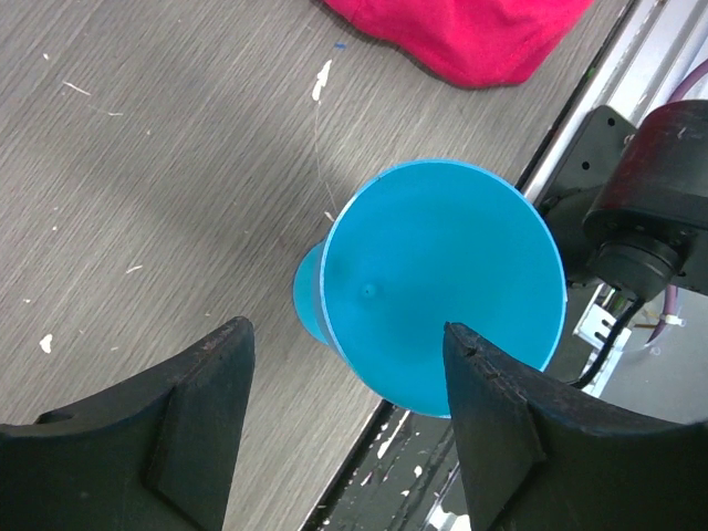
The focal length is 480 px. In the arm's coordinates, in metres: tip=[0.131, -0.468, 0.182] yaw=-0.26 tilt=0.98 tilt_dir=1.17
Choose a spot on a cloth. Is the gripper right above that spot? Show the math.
Cloth: pixel (461, 33)
Going straight down, the gripper lands at: (301, 318)
Gap right in the picture ~ 0.098 m
Gap up in the picture ~ 0.182 m
Picture right, in the arm's axes = (cos(yaw), sin(yaw)) = (cos(-0.26), sin(-0.26)) = (0.966, -0.257)
Picture up, in the arm's axes = (-sin(yaw), cos(yaw)) = (0.257, 0.966)
Move = gap right * picture right + gap up * picture up = 0.098 * (0.966, -0.257) + 0.182 * (0.257, 0.966) = (0.141, 0.151) m
New position = tip + move = (0.131, -0.468) + (0.141, 0.151) = (0.272, -0.317) m
Distance to move = sqrt(0.141**2 + 0.151**2) = 0.207 m
Lined up (within 0.02 m)? 0.207 >= 0.02, so no
